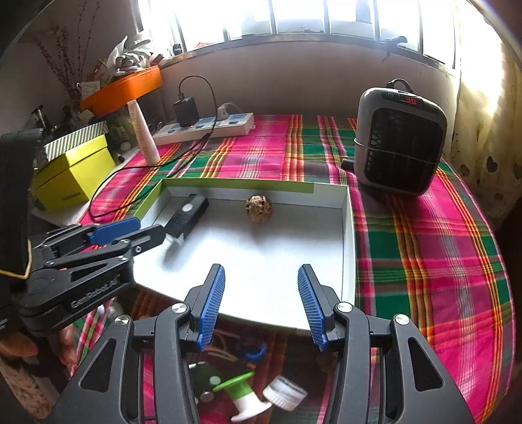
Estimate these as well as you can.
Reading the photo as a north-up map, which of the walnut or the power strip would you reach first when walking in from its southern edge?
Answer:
The walnut
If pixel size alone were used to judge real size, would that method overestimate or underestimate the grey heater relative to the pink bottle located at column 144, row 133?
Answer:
Overestimate
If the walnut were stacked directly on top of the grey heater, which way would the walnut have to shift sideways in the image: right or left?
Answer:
Right
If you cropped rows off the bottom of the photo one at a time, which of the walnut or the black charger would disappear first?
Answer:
The walnut
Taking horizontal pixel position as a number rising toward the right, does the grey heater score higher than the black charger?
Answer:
Yes
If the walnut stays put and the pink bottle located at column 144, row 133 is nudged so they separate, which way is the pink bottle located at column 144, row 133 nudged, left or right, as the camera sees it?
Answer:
Left
